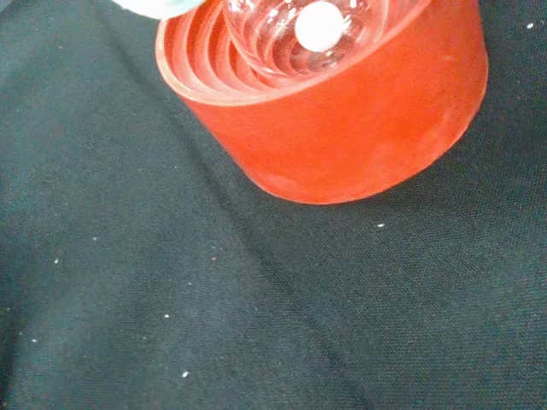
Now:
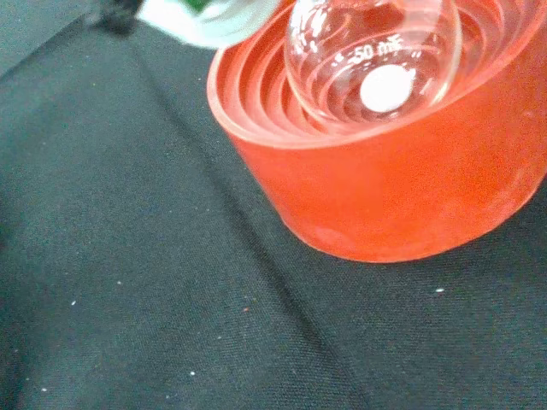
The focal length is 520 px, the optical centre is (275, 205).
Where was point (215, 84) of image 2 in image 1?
[163, 49]
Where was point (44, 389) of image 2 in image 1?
[34, 340]
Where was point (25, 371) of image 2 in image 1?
[17, 328]
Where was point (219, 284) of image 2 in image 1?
[187, 234]
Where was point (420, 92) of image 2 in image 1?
[356, 41]
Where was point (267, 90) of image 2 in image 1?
[215, 50]
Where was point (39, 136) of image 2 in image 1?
[11, 103]
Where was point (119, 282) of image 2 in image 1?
[95, 238]
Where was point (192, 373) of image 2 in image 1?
[166, 316]
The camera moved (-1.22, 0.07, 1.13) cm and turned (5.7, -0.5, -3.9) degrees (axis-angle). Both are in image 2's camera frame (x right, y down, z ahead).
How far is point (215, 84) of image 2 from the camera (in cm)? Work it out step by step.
Match in image 1: (163, 49)
Lens distortion: small
With the camera's turn undone = (163, 49) rotated by (-5.7, 0.5, 3.9) degrees = (179, 97)
Shift in x = 179 - 215 = -36 px
Pixels from centre = 179 - 275 = -96 px
Depth = (focal length * move right - pixels from centre * move ahead) / shift = (520 * (-1.22) - (-96) * 1.13) / (-36) = (-634.4 - (-108.48)) / (-36) = -525.92 / (-36) = 14.6 cm
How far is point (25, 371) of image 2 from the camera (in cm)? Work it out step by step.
Match in image 1: (17, 328)
Lens distortion: small
With the camera's turn undone = (17, 328) rotated by (-5.7, 0.5, 3.9) degrees = (6, 365)
Shift in x = 6 - 25 = -19 px
Pixels from centre = 6 - 275 = -269 px
Depth = (focal length * move right - pixels from centre * move ahead) / shift = (520 * (-1.22) - (-269) * 1.13) / (-19) = (-634.4 - (-303.97)) / (-19) = -330.43 / (-19) = 17.4 cm
